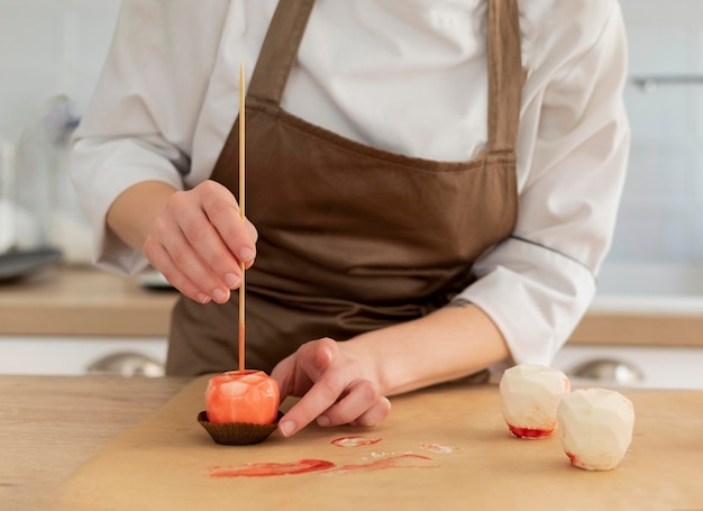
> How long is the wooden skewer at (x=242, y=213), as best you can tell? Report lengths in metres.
0.24 meters
